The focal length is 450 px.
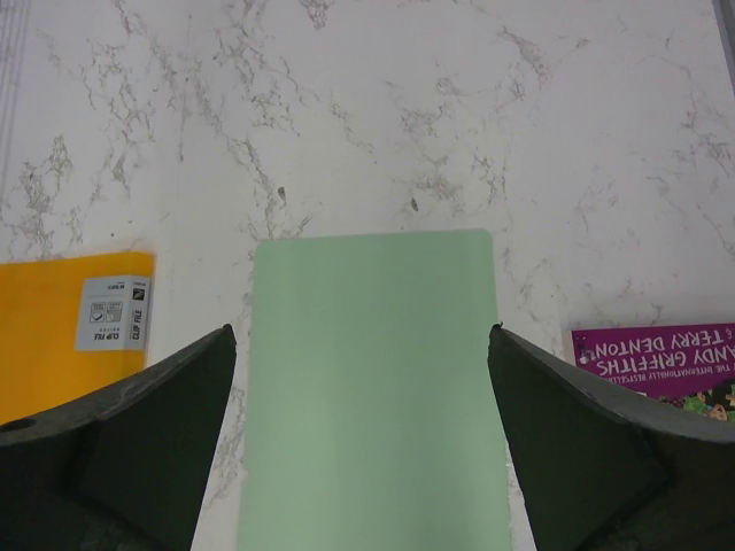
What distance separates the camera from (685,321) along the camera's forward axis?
347 mm

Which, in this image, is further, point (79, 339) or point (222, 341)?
point (79, 339)

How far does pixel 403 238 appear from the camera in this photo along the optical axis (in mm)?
402

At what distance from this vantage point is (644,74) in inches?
15.59

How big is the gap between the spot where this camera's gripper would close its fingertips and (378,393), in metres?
0.241

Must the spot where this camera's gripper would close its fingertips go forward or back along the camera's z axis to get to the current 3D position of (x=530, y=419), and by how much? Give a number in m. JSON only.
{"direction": "back", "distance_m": 0.037}

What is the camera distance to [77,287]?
0.445m

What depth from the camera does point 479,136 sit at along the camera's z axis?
411 mm

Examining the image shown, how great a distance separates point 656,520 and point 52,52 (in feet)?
2.266

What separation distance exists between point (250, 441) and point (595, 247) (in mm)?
335

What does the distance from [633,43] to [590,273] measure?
22.1cm

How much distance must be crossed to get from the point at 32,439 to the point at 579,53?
0.483 meters

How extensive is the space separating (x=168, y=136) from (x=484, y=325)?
374mm

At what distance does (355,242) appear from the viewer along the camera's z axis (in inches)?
16.12

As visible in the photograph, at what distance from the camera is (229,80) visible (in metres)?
0.473

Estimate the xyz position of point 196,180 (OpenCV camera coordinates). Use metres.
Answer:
(-0.171, -0.097, 0.454)

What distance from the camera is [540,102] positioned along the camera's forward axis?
16.03 inches

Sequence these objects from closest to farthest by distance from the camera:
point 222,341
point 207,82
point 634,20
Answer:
point 222,341 < point 634,20 < point 207,82

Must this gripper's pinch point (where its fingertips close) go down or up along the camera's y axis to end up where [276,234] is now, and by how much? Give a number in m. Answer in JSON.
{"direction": "up", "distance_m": 0.060}

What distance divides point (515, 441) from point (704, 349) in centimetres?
28.1

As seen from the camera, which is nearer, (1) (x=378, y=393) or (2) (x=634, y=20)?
(1) (x=378, y=393)

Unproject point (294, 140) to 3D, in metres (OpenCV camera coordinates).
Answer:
(-0.070, -0.135, 0.444)

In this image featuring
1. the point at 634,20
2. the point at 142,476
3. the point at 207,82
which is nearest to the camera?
the point at 142,476

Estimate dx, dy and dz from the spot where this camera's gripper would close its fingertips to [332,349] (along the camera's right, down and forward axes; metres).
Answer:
(-0.027, 0.043, 0.243)

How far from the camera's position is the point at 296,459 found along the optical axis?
14.82 inches

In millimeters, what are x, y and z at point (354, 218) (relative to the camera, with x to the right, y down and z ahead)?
(-10, -53, 415)
